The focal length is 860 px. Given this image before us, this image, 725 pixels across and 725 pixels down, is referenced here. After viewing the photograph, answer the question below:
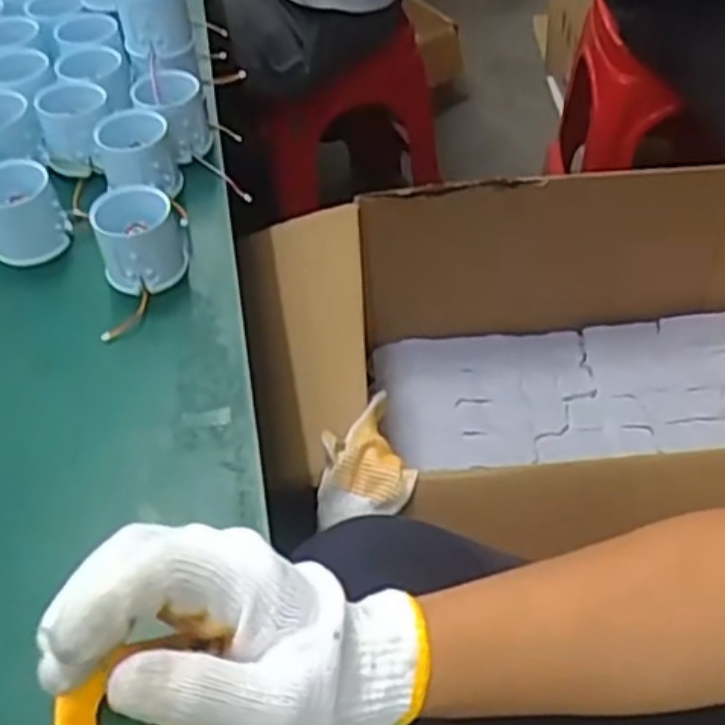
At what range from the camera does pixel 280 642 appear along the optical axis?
13.39 inches

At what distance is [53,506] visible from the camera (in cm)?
47.5

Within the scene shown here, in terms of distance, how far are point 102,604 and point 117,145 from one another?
414mm

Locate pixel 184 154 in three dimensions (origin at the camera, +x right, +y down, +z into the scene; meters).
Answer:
(-0.138, -0.162, 0.680)

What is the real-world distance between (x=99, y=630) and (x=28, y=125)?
47.0cm

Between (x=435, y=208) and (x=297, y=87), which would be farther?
(x=297, y=87)

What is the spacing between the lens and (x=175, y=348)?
22.09 inches

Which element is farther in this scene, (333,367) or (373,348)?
(373,348)

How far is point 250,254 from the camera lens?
1.076 metres

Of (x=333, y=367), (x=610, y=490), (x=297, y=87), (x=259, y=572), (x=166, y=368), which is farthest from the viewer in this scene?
(x=297, y=87)

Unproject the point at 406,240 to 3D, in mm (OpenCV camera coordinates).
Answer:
(60, -165, 1170)

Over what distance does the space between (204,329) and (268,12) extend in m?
0.870

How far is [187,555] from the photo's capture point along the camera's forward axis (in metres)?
0.332

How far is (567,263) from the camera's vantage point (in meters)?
1.247

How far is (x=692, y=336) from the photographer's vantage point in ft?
4.288

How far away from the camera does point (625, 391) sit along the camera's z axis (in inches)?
49.77

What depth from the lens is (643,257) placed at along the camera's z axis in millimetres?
1248

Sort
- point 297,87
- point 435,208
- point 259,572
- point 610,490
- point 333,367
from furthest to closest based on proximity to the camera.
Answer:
point 297,87 > point 435,208 > point 333,367 > point 610,490 > point 259,572

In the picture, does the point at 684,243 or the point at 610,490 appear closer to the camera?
the point at 610,490

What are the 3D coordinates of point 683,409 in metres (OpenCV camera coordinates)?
(0.470, 0.069, 1.240)

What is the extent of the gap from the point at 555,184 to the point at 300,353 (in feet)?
1.379

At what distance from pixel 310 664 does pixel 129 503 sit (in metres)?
0.181

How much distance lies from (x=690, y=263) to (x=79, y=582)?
110.8cm
